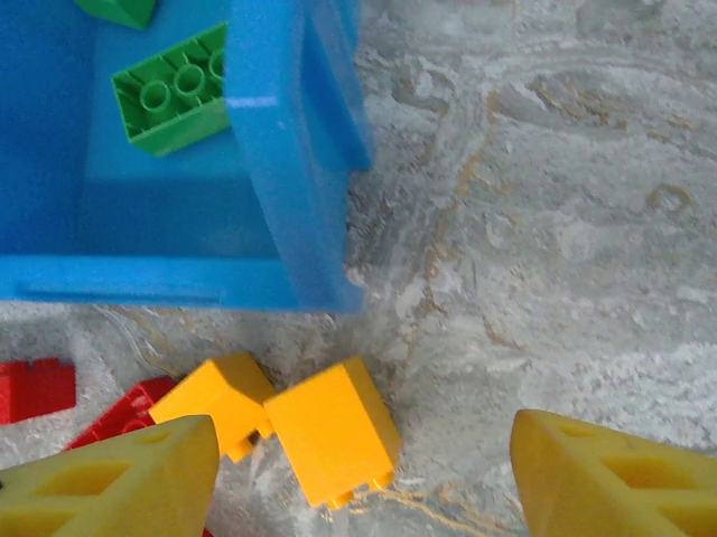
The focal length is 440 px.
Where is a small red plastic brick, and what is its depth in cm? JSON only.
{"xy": [38, 388], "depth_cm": 18.1}
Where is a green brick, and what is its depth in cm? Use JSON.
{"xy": [173, 106], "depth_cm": 17.8}
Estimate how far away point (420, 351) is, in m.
0.17
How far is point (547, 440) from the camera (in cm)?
7.7
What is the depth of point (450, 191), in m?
0.18
